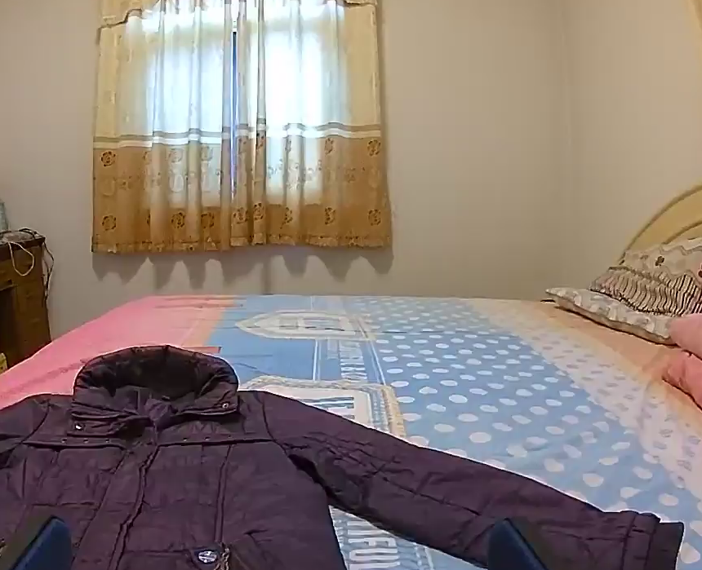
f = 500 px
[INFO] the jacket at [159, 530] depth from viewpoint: 40.8 cm.
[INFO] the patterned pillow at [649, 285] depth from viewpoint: 146.1 cm.
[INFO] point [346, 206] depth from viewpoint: 243.0 cm.
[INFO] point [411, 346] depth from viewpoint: 112.7 cm.
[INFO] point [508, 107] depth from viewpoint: 242.7 cm.
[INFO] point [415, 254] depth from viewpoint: 253.2 cm.
